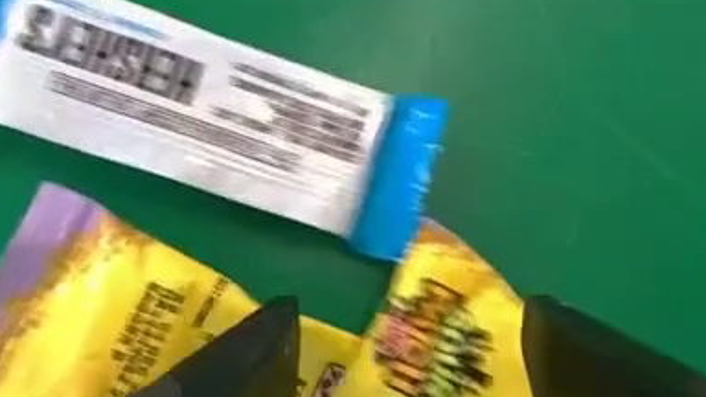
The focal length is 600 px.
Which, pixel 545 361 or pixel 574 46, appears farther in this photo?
pixel 574 46

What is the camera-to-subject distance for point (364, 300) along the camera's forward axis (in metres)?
0.120

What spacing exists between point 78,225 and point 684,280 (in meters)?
0.131

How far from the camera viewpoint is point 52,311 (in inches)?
4.15

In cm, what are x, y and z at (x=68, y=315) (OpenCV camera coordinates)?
(-5.0, 2.1, 10.5)

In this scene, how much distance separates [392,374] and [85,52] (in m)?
0.081

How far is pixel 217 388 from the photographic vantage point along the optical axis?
0.226 feet

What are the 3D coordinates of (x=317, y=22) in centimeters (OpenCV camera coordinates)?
(-0.7, -3.6, 12.5)

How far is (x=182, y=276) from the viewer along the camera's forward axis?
10.9 centimetres

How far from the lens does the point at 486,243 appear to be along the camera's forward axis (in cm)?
12.7

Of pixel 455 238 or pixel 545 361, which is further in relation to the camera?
pixel 455 238

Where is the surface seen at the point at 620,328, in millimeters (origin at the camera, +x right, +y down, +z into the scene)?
(60, 29, 131)

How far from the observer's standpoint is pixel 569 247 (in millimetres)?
131

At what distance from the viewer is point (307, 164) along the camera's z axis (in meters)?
0.113

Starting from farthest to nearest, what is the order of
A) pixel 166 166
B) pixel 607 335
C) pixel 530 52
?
1. pixel 530 52
2. pixel 166 166
3. pixel 607 335

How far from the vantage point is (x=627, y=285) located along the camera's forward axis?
133 mm

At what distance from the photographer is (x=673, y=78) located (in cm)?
14.1

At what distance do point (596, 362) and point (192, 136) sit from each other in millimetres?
77

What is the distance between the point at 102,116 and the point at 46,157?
0.015m

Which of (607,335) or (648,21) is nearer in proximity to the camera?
(607,335)

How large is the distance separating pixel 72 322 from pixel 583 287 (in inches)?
4.09

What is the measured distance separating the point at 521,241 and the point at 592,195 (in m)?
0.021

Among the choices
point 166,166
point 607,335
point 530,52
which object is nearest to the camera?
point 607,335
